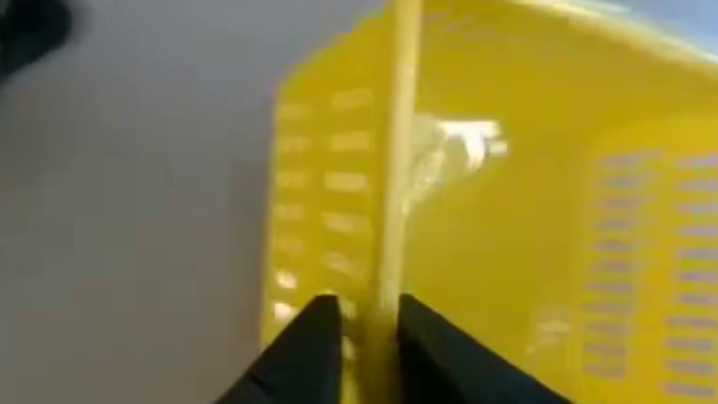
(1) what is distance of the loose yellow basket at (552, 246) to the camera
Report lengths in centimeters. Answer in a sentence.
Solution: The range from the camera to the loose yellow basket at (552, 246) is 19.5 cm.
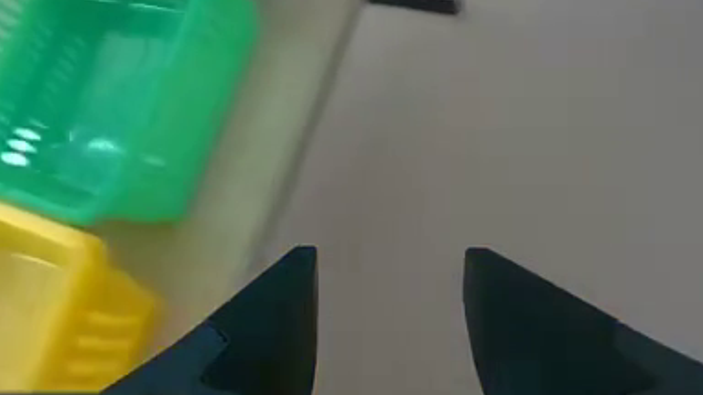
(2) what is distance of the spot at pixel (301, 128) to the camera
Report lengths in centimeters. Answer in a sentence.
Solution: The range from the camera to the spot at pixel (301, 128) is 22.6 cm.
